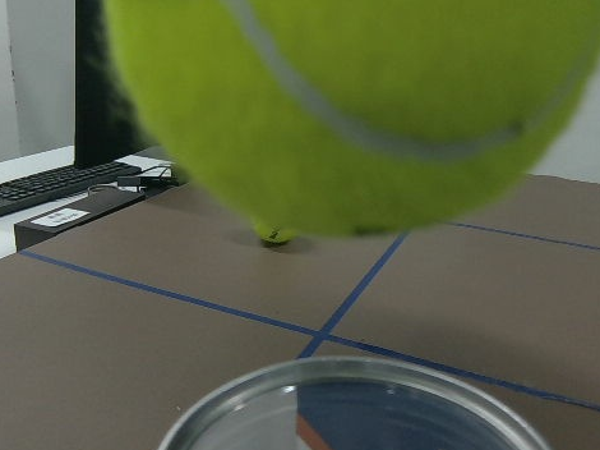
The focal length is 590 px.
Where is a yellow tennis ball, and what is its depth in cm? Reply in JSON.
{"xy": [368, 62], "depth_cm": 6.1}
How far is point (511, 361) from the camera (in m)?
0.543
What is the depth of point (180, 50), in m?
0.065
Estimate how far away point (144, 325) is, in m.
0.570
